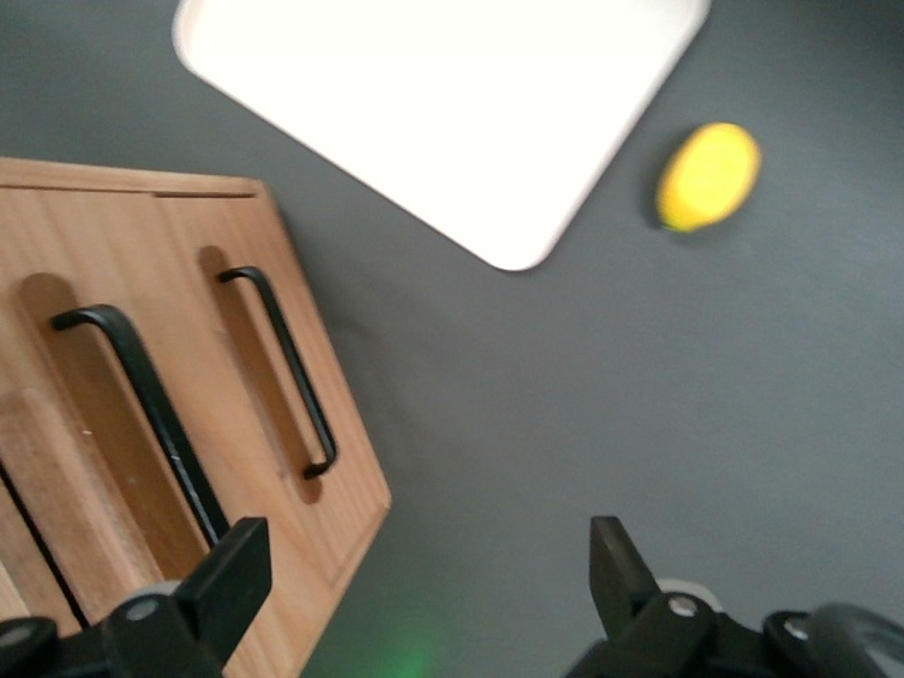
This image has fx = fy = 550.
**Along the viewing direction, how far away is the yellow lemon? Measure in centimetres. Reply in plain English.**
Looks like 40.1 cm.

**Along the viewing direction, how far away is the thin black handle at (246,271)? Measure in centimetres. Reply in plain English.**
Looks like 39.3 cm.

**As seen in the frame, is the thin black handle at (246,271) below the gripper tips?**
Nope.

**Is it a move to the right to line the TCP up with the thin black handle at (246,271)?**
Nope.

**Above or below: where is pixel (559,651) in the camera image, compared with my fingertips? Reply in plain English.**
In the camera image, pixel (559,651) is below the fingertips.

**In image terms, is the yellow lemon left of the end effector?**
Nope.

